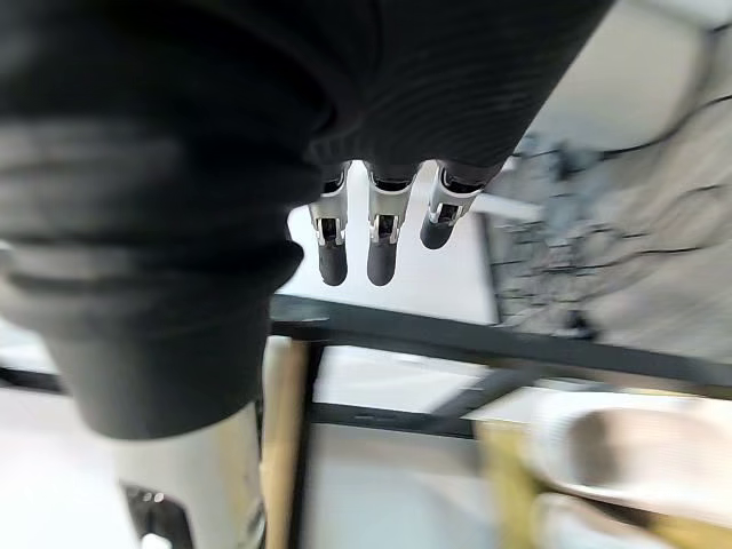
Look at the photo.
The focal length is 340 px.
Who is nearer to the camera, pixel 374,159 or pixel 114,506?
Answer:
Pixel 374,159.
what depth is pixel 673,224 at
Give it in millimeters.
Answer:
Around 755 millimetres.
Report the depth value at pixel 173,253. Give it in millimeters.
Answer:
Around 44 millimetres.
